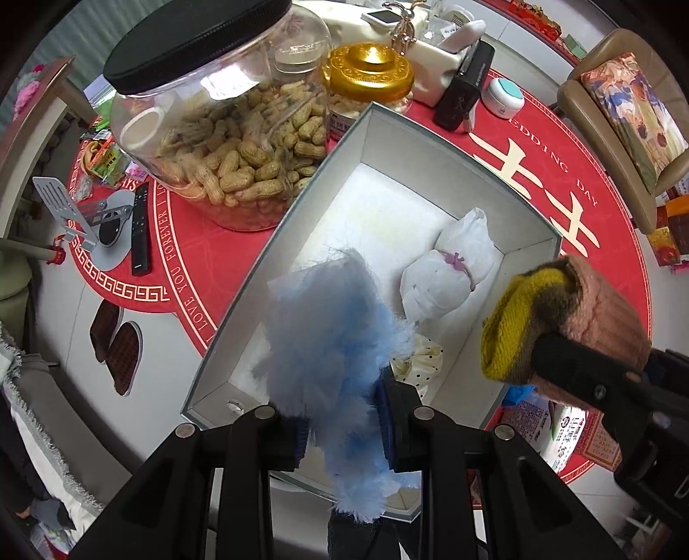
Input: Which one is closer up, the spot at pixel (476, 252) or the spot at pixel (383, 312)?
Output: spot at pixel (383, 312)
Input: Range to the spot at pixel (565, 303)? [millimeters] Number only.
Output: 76
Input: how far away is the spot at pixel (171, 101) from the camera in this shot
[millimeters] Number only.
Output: 156
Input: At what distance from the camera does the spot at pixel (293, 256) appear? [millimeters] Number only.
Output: 245
